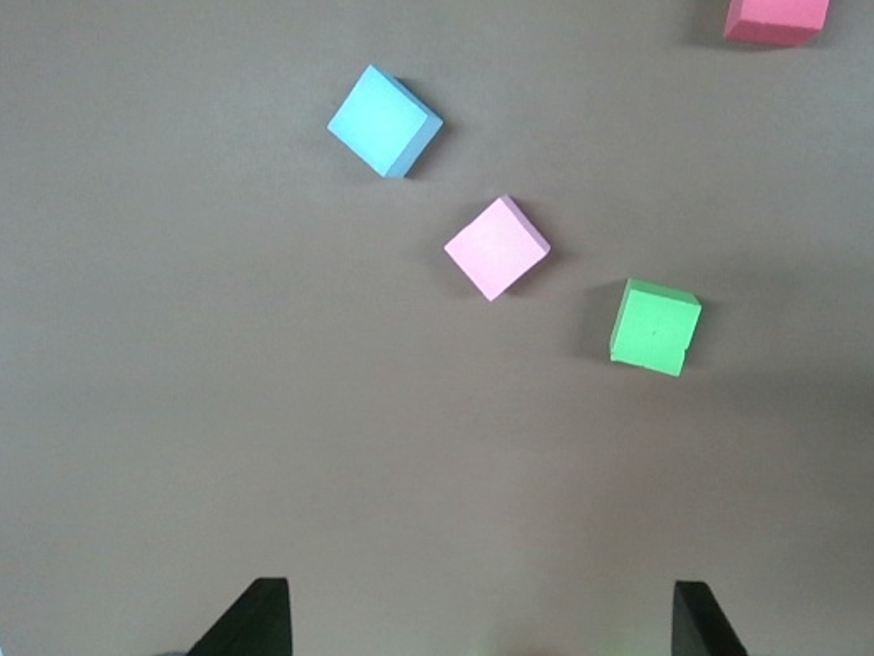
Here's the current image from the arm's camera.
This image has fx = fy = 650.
**Question:** Pretend the robot grabs the pink block at (495,249) and brings it to the green block at (656,316). Does the gripper carry it left or right in the frame?
**Answer:** right

**Question:** To end up at the green block at (656,316), should the light blue cube at (384,123) be nudged left or right?
**Answer:** right

**Question:** Does the pink block at (495,249) span more than 30 mm in width? (Y/N)
**Answer:** Y

**Question:** Considering only the image's vertical axis, to reach the pink block at (495,249), which way does the light blue cube at (384,123) need to move?
**Answer:** down

**Question:** Quick one: in the image, is the green block at (656,316) down or up from the light blue cube at (384,123)?
**Answer:** down

